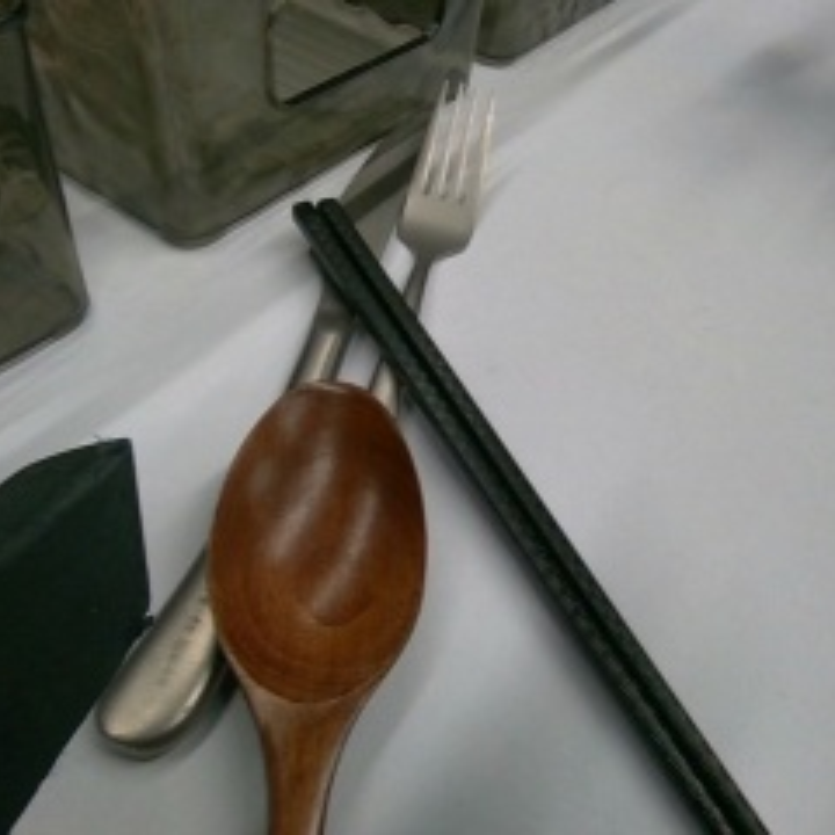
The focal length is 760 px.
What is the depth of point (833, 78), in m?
0.36
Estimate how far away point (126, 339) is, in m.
0.20
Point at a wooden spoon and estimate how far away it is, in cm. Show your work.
Position in the image: (318, 544)
Endpoints: (213, 608), (419, 608)
Span in pixels = 419 - 213 = 206 px
Physical span ≈ 3.8 cm
Distance = focal length * physical span / span in pixels = 760 * 3.8 / 206 = 14.0 cm
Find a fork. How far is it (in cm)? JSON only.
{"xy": [440, 207], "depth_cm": 24.6}
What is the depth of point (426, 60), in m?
0.26
